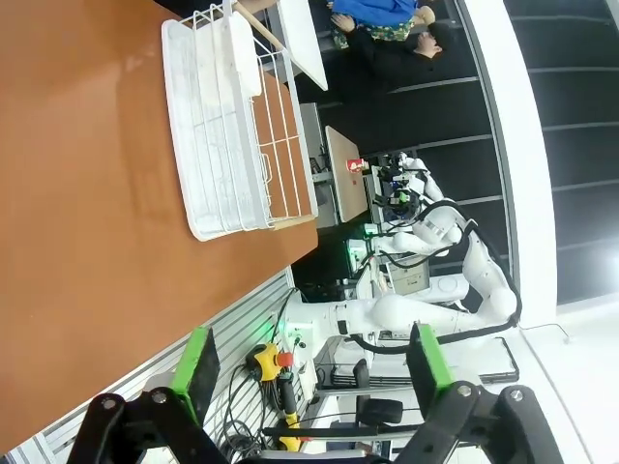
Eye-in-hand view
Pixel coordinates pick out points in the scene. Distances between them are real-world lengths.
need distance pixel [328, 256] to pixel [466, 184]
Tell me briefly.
Best guess: 3.0 m.
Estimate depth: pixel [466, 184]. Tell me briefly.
About 4.4 m.
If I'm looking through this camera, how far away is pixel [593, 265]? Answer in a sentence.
Its depth is about 3.8 m.
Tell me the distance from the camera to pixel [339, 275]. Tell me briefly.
About 2.2 m.
